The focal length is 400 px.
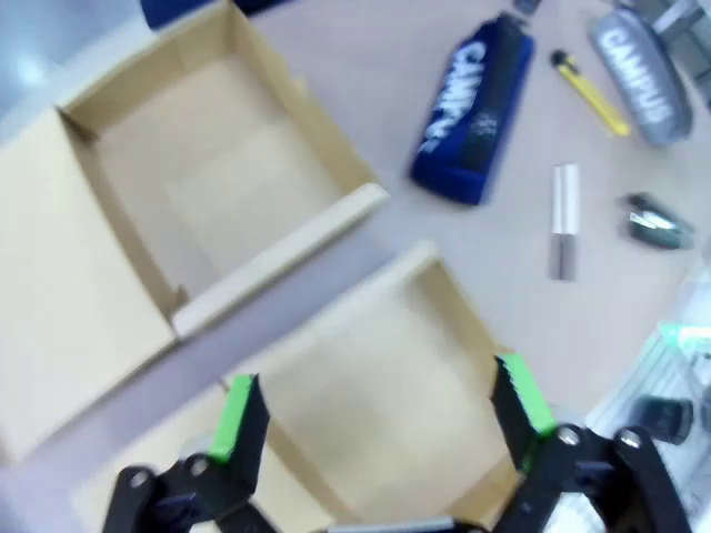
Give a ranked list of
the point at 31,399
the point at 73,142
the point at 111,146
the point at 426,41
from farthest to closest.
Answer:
the point at 426,41 → the point at 111,146 → the point at 73,142 → the point at 31,399

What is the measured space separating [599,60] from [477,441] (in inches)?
23.82

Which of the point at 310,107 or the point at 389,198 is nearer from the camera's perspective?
the point at 310,107

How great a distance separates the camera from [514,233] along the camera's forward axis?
42.5cm

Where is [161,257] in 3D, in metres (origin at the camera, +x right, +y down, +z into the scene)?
(-0.182, -0.014, 0.350)

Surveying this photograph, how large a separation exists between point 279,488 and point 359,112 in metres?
0.366

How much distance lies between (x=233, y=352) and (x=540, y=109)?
46.8cm

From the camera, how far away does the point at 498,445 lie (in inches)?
15.23

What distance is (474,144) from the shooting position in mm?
362

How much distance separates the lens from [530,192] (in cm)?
43.7

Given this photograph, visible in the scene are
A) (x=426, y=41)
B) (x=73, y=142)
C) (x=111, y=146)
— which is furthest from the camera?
(x=426, y=41)

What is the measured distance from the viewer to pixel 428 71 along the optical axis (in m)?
0.434

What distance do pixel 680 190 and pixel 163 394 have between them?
791mm

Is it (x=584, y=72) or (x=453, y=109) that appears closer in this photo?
(x=453, y=109)

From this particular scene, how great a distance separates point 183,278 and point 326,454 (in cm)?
21.2

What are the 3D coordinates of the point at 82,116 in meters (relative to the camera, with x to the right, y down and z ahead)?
(-0.263, -0.151, 0.305)

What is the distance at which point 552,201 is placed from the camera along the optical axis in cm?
44.3

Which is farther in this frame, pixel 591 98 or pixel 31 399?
pixel 591 98

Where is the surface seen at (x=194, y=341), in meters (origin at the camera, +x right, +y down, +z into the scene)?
(-0.148, 0.064, 0.348)

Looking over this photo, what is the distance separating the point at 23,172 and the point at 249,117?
231 millimetres

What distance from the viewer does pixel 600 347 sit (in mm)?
433

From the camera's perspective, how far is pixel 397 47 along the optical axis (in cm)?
43.2

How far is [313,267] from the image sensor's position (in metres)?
0.379
